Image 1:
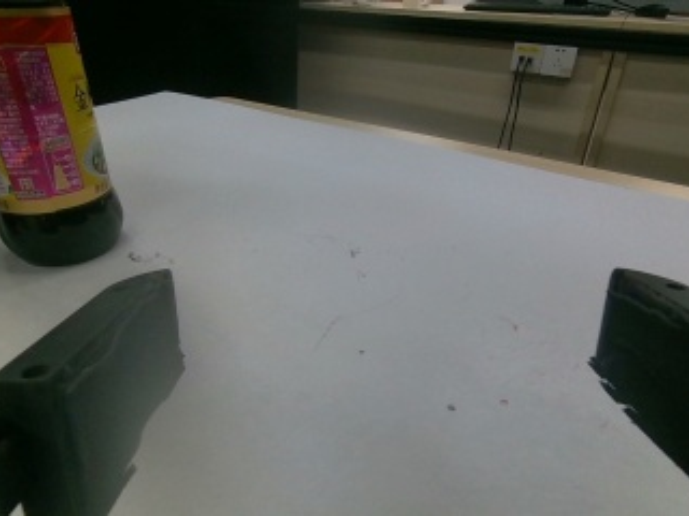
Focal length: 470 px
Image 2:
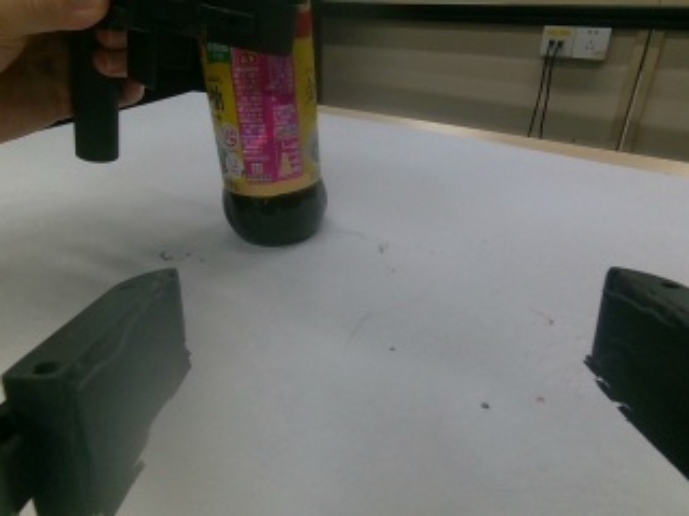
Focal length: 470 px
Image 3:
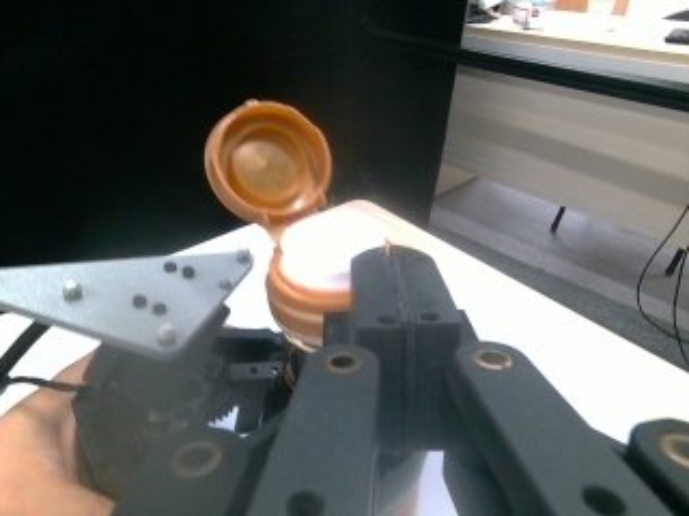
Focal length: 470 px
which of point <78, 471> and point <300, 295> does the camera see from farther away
point <78, 471>
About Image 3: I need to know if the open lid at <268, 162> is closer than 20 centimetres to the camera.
yes
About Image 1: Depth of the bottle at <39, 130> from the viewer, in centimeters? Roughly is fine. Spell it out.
twenty-three centimetres
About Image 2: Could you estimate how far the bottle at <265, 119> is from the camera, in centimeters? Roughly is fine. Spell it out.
twenty-four centimetres
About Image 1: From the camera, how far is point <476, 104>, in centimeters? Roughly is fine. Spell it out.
one hundred forty-nine centimetres
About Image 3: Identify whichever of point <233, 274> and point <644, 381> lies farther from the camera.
point <644, 381>
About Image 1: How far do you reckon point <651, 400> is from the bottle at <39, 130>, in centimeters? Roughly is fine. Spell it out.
twenty-seven centimetres
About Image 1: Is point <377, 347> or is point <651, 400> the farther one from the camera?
point <377, 347>
